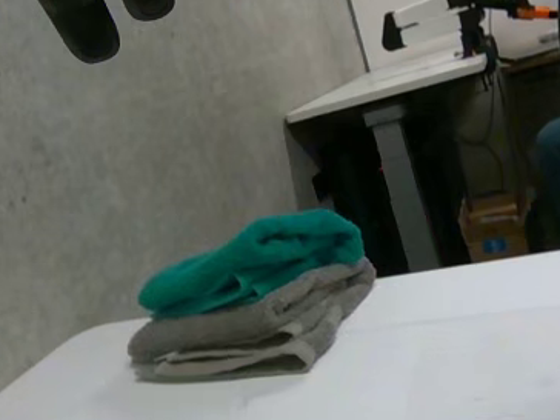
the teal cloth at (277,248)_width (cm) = 6
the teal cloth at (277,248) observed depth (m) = 0.59
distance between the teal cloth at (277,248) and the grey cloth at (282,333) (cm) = 8
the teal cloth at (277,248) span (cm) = 25
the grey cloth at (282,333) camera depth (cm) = 58
